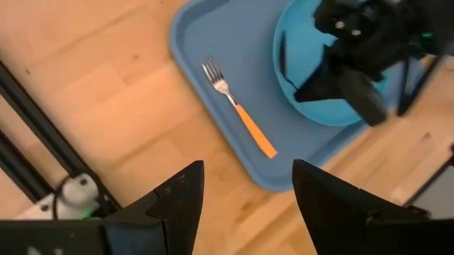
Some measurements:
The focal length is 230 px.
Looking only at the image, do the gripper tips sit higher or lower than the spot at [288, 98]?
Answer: lower
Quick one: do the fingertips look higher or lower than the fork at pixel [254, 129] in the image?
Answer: lower
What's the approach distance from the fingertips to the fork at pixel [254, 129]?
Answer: 27.7cm
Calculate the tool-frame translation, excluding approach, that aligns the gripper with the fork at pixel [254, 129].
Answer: 3.3cm to the right and 7.9cm down
